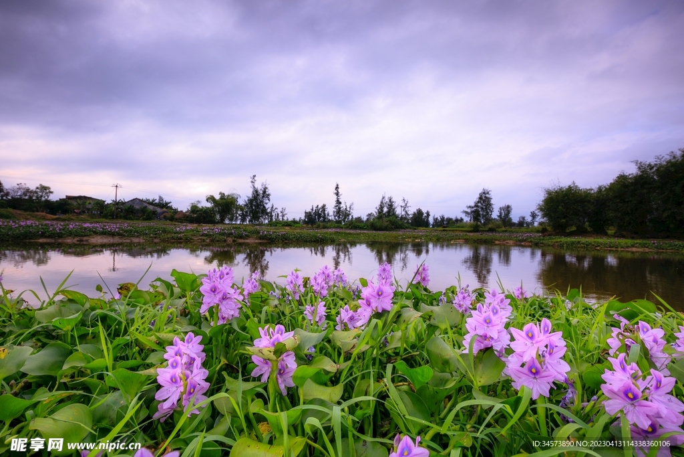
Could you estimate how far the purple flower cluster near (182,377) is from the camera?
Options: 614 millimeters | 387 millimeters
614 millimeters

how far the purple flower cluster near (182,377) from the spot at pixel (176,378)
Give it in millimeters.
11 millimeters.

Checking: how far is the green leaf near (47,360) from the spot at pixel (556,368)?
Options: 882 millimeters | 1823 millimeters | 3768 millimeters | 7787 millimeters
882 millimeters

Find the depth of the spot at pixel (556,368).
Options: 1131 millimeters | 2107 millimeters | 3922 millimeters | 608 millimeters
608 millimeters

